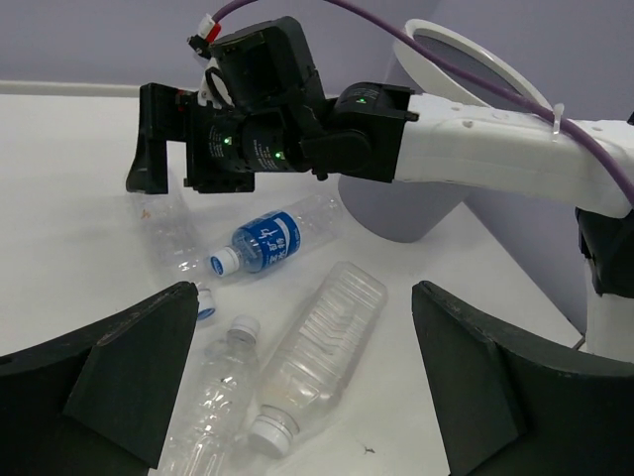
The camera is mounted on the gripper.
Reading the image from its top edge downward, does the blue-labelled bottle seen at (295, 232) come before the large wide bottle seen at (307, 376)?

yes

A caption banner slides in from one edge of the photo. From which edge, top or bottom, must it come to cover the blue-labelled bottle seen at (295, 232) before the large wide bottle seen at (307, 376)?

top

